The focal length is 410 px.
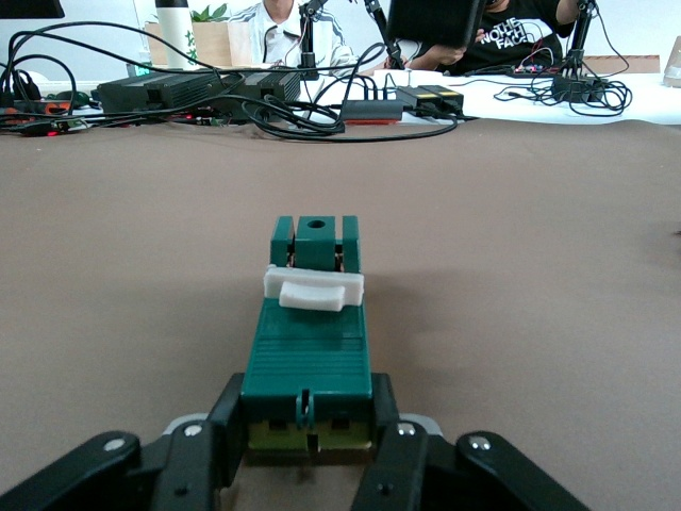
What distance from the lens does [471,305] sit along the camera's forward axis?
0.221 meters

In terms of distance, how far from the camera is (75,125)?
0.591 meters

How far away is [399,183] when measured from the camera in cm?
38.6

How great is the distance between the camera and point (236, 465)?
0.136 meters

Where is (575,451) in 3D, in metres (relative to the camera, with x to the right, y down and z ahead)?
(0.082, 0.068, 0.145)

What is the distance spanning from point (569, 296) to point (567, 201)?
14.9 centimetres

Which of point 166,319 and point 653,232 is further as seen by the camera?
point 653,232

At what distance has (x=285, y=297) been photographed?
151 millimetres

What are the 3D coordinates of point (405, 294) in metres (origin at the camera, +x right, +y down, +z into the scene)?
(0.035, 0.019, 0.231)

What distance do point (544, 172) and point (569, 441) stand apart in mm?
321

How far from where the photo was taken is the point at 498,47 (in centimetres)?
147.4

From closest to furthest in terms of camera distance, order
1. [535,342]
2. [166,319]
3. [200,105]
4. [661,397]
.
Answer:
[661,397]
[535,342]
[166,319]
[200,105]

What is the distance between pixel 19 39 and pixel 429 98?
26.46 inches

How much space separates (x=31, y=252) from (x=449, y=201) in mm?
314

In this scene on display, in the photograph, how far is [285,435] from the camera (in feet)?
0.456

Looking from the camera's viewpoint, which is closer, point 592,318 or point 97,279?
point 592,318

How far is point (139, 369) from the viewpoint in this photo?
0.604ft

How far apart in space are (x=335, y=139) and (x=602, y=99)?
1.822 feet

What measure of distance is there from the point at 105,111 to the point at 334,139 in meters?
0.419

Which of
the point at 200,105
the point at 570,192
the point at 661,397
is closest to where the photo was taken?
the point at 661,397

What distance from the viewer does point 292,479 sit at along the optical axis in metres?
0.139

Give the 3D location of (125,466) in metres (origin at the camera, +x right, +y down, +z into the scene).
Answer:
(-0.056, 0.053, 0.104)

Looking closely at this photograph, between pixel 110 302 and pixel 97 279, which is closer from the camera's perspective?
pixel 110 302
